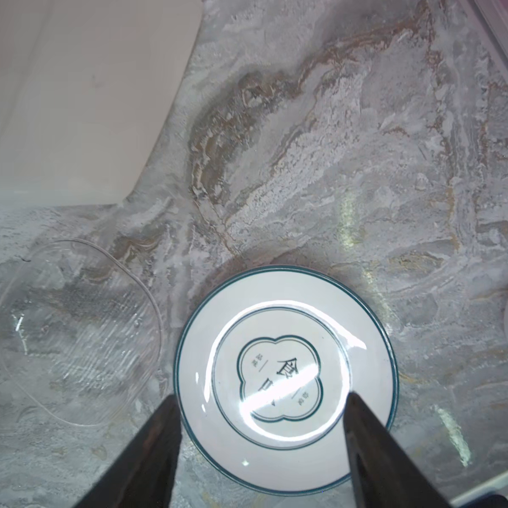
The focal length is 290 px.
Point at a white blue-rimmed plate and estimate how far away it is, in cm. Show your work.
Location: (284, 343)
Edge pixels: (212, 464), (355, 294)
Span in pixels = √((355 - 212)² + (464 - 294)²) = 222 px
Actual span ≈ 18.1 cm
Depth = focal length · actual span / span in pixels = 290 · 18.1 / 222 = 23.6 cm
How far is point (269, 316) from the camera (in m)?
0.24
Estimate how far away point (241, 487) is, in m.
0.26
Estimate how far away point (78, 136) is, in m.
0.16
